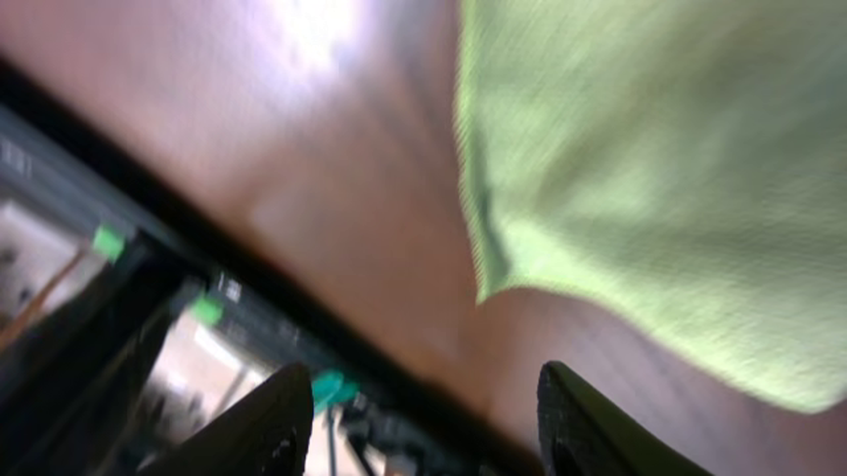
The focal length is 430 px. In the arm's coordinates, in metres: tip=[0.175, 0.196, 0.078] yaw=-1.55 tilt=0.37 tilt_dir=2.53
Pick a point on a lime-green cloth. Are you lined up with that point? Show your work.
Lime-green cloth: at (651, 110)
Spot straight below the gripper: (473, 177)
Gap right in the image ≈ 0.053 m
Gap up in the image ≈ 0.032 m
Image right, in the arm's axes = (cos(yaw), sin(yaw)) = (cos(-1.55), sin(-1.55)) = (0.021, -1.000)
Image up, in the arm's axes = (-sin(yaw), cos(yaw)) = (1.000, 0.021)
Move = gap right * image right + gap up * image up = 0.053 * (0.021, -1.000) + 0.032 * (1.000, 0.021) = (0.033, -0.052) m
New position = tip + move = (0.175, 0.196) + (0.033, -0.052) = (0.208, 0.144) m
Distance to move = sqrt(0.033^2 + (-0.052)^2) = 0.062 m
Lined up (within 0.02 m)? 0.062 >= 0.02, so no
